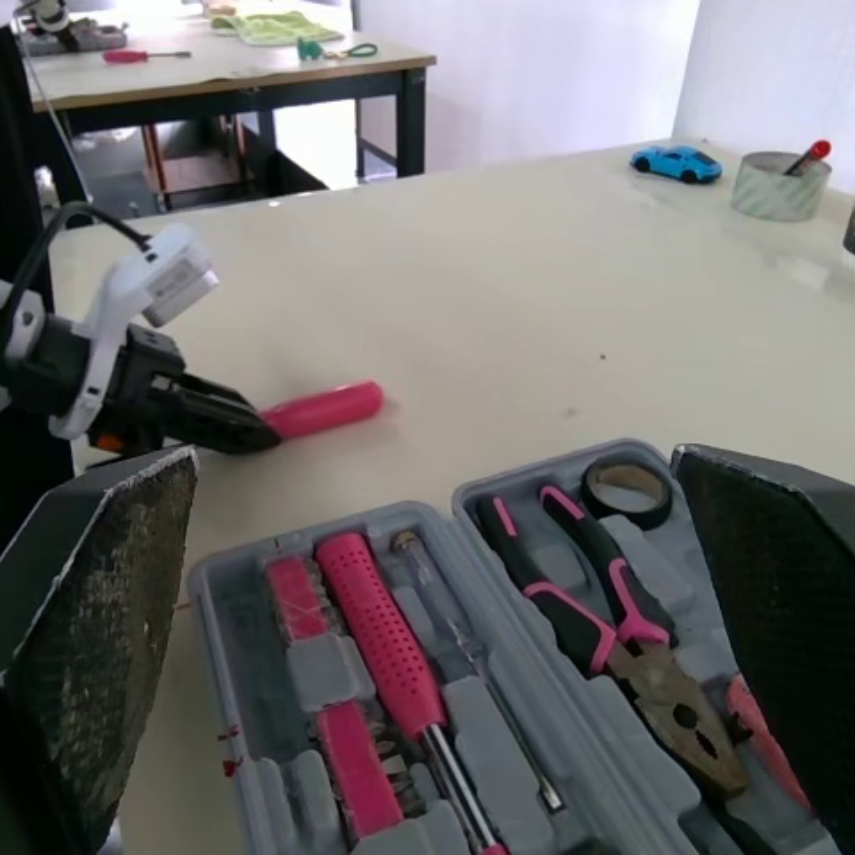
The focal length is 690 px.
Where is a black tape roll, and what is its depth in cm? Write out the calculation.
Position in the image: (624, 471)
Opposite edges: (582, 476), (672, 500)
Span in pixels = √((672 − 582)² + (500 − 476)²) = 93 px
Actual span ≈ 4.5 cm
Distance = focal length × actual span / span in pixels = 690 × 4.5 / 93 = 33.4 cm
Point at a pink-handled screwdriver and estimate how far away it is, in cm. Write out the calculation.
Position in the image: (407, 686)
Opposite edges: (387, 710), (437, 687)
Span in pixels = √((437 − 387)² + (710 − 687)²) = 55 px
Actual span ≈ 2.1 cm
Distance = focal length × actual span / span in pixels = 690 × 2.1 / 55 = 26.3 cm
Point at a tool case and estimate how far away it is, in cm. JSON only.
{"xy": [631, 802], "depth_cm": 23.0}
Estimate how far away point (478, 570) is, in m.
0.31
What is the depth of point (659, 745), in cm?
25.0
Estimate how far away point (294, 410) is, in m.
0.41
